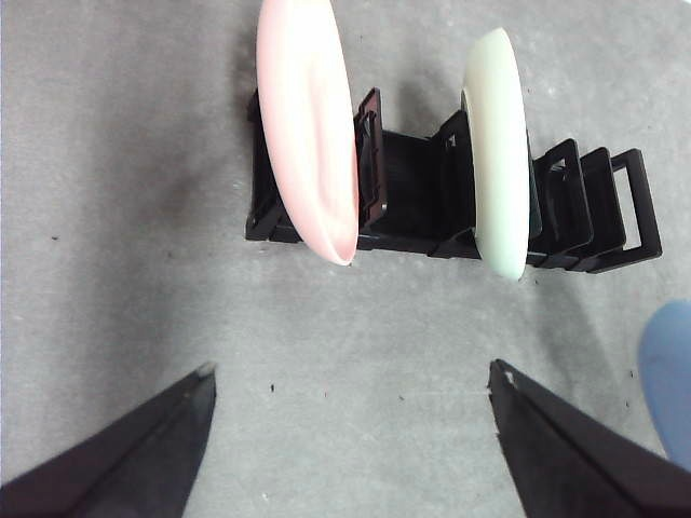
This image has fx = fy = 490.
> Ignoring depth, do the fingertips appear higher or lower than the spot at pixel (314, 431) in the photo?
Higher.
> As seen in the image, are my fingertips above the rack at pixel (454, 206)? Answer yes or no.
No.
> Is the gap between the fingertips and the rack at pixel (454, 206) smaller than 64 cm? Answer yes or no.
Yes.
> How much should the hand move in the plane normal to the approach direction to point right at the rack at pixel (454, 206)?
Right: 8.9 cm and down: 3.9 cm.
